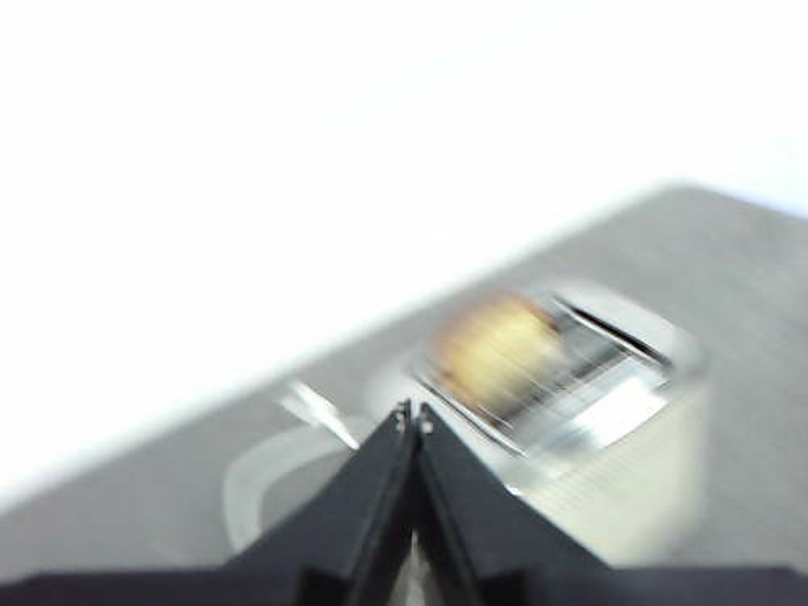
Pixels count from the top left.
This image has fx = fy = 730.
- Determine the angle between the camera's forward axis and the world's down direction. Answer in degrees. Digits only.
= 58
